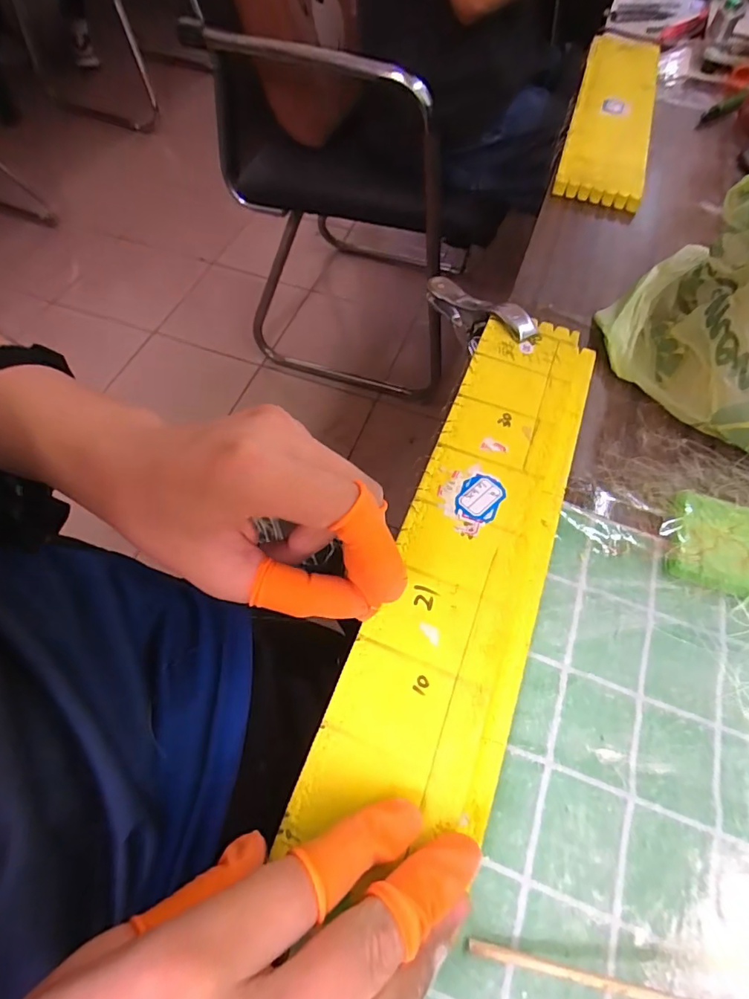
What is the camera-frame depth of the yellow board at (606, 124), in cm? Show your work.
Opposite edges: (631, 38), (592, 205)
Actual size parallel to the image plane: about 18.6 cm
Apparent size = sqrt((631 - 592)^2 + (205 - 38)^2) = 171 px
Focal length: about 510 px
Depth = focal length * actual size / apparent size = 510 * 18.6 / 171 = 55.5 cm
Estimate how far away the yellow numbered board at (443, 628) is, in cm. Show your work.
Opposite edges: (491, 321), (277, 856)
Actual size parallel to the image plane: about 31.6 cm
Apparent size = sqrt((491 - 277)^2 + (856 - 321)^2) = 576 px
Depth = focal length * actual size / apparent size = 510 * 31.6 / 576 = 28.0 cm
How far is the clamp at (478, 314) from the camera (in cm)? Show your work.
Opposite edges: (427, 292), (537, 336)
Actual size parallel to the image plane: about 9.1 cm
Apparent size = sqrt((537 - 427)^2 + (336 - 292)^2) = 118 px
Depth = focal length * actual size / apparent size = 510 * 9.1 / 118 = 39.3 cm
